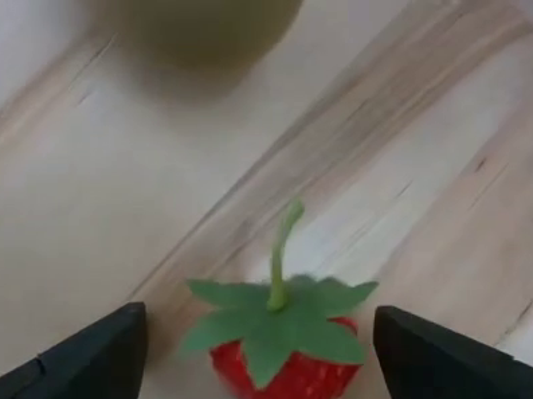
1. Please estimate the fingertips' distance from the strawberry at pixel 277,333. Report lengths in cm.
The strawberry at pixel 277,333 is 2.0 centimetres away.
